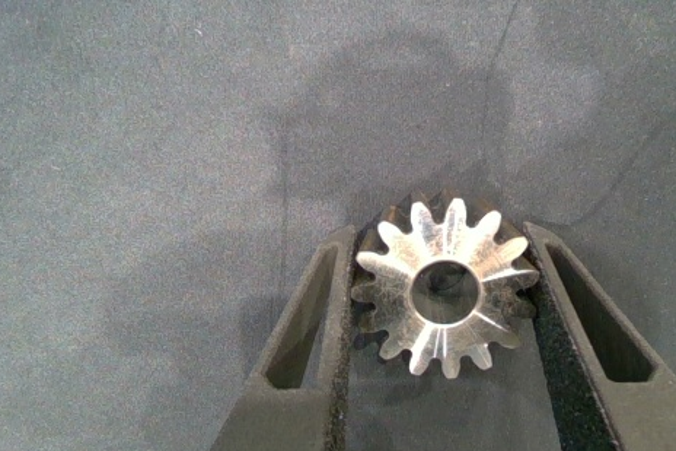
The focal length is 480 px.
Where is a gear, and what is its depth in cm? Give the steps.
Pixel: (456, 313)
Edges: (357, 259), (518, 314)
Size in the image = sqrt((518 - 357)^2 + (314 - 259)^2) = 170 px
Physical size: about 3.9 cm
Distance = focal length * physical size / size in the image = 480 * 3.9 / 170 = 11.0 cm
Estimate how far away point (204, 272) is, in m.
0.130
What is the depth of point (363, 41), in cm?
11.1
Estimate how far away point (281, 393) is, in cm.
7.4
